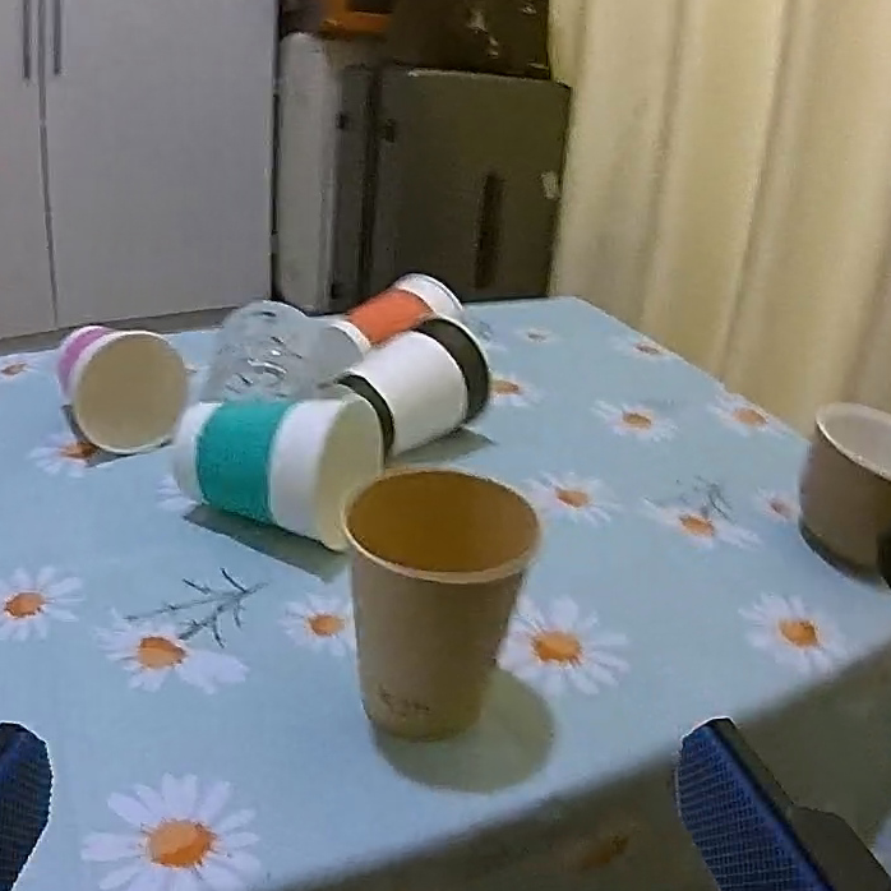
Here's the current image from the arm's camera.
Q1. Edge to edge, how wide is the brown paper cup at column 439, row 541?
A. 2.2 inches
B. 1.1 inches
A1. A

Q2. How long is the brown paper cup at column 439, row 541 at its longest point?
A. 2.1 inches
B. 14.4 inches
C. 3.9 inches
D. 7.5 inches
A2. C

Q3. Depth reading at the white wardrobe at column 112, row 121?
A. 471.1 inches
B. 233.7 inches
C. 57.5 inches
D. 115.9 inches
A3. C

